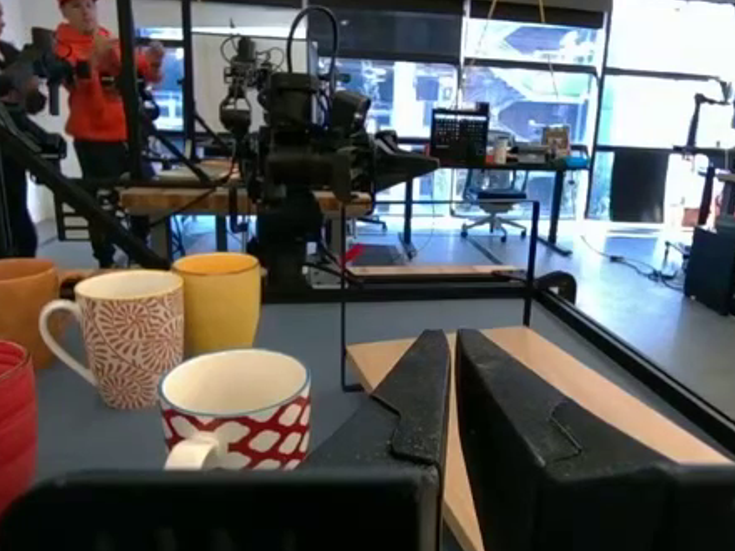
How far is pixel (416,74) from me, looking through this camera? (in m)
Roughly 4.759 metres
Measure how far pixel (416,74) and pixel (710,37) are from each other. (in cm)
Roughly 275.7 centimetres
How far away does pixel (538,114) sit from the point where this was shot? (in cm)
Roughly 489.3 centimetres
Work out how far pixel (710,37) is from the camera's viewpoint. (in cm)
Roughly 472.0 centimetres
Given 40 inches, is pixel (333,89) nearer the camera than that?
Yes
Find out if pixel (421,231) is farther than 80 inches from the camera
Yes
